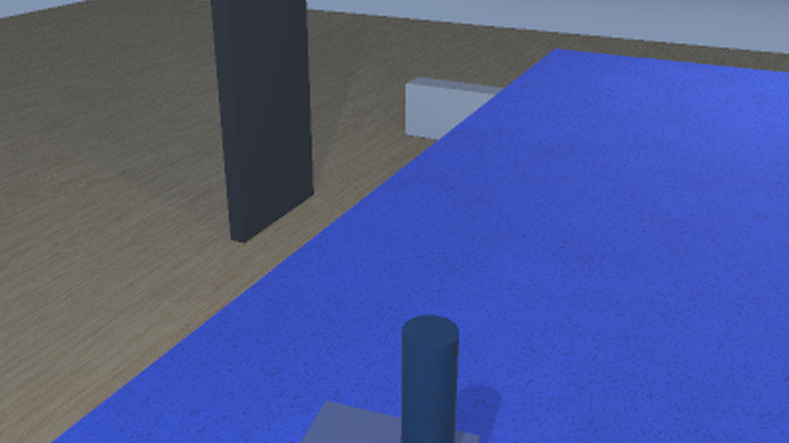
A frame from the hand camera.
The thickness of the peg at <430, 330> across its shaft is 2.1 centimeters.
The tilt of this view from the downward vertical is 64°.
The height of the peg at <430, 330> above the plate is 5.8 centimeters.
